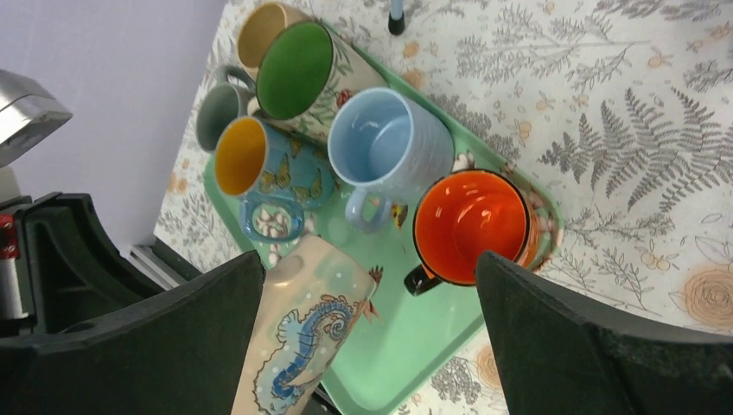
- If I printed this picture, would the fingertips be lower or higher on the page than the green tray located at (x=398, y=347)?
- higher
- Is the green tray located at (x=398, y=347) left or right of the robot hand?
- right
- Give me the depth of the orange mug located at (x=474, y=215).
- about 35.2 cm
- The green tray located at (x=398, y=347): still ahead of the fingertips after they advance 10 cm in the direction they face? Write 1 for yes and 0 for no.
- 0
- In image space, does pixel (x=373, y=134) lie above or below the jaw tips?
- above
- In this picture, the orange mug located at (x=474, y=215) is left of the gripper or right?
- right
